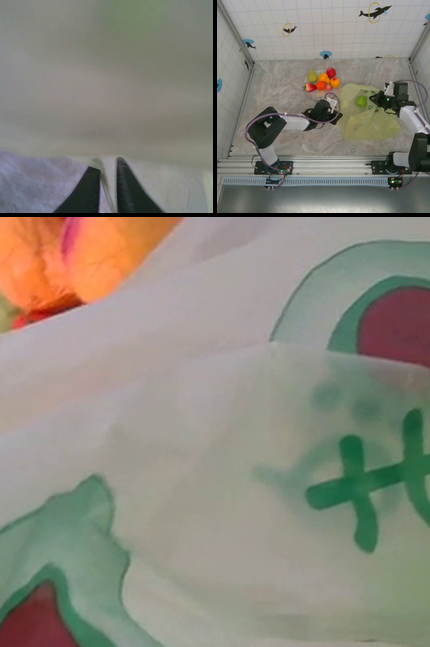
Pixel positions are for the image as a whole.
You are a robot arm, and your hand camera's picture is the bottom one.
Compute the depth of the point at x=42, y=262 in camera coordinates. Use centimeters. 36.5 centimeters.
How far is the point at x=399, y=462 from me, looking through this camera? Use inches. 6.6 inches.
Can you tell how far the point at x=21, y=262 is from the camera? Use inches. 14.5 inches.
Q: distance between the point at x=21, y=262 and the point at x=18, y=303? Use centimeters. 2.5 centimeters.
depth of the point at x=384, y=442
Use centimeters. 16.9 centimeters.
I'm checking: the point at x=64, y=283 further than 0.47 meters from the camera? No.
